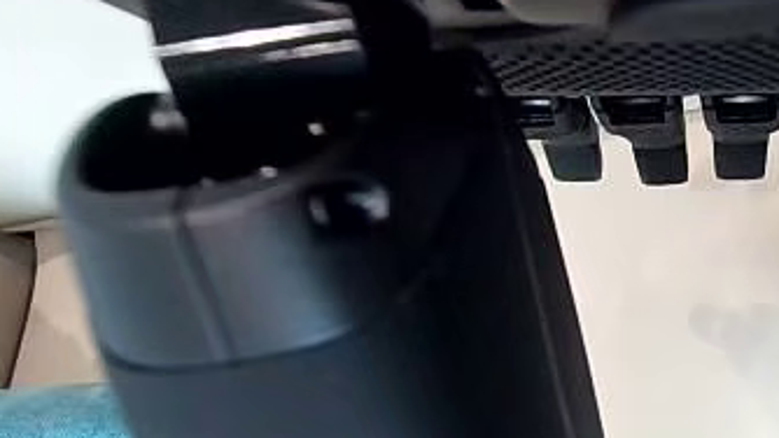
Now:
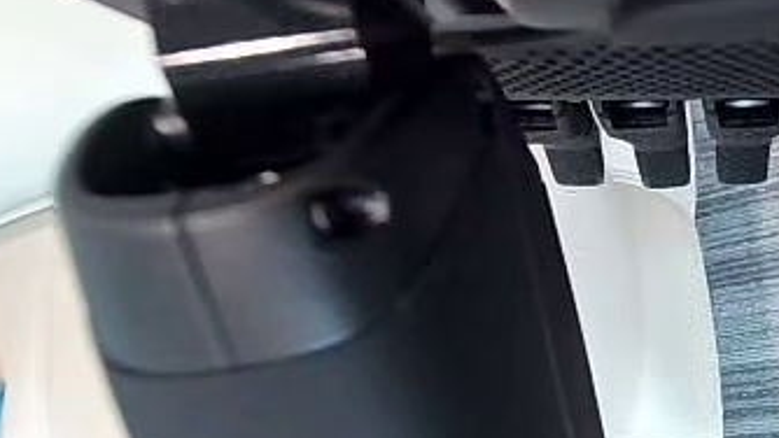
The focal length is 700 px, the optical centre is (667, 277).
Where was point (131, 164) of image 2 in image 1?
on the gripper
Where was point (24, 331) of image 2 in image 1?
hidden
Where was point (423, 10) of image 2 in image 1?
on the gripper
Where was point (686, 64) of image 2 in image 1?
on the gripper
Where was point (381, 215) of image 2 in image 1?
on the gripper
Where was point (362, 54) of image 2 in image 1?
on the gripper
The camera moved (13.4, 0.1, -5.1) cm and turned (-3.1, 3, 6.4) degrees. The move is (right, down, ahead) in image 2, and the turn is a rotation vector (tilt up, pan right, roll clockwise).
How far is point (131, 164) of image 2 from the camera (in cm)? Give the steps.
Match in image 1: it moves with the camera, so can't triangulate
Depth by eye ≈ 4.7 cm
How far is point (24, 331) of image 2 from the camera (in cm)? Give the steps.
Match in image 1: hidden, so can't triangulate
Depth by eye ≈ 44.0 cm
